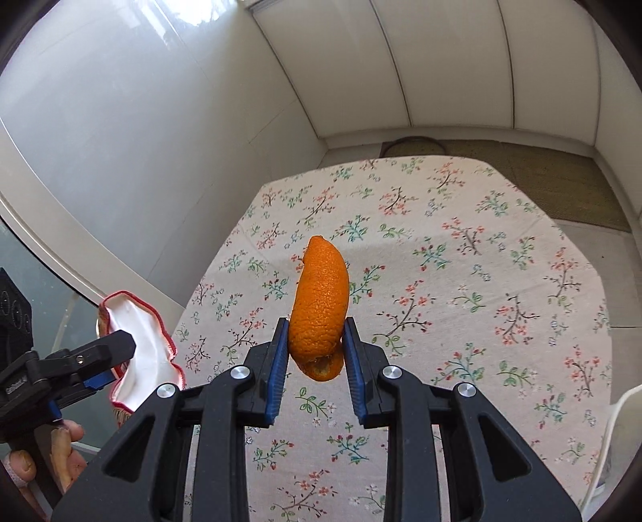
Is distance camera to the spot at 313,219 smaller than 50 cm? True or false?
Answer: True.
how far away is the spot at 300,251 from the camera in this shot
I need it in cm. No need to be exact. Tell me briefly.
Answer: The distance from the camera to the spot at 300,251 is 34 cm.
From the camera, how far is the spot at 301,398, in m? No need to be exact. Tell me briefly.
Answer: The spot at 301,398 is at a depth of 0.23 m.
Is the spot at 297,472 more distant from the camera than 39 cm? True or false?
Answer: False.
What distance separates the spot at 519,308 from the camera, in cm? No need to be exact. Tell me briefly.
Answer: The depth of the spot at 519,308 is 18 cm.
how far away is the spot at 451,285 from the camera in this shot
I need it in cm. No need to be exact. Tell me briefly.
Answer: The distance from the camera to the spot at 451,285 is 23 cm.
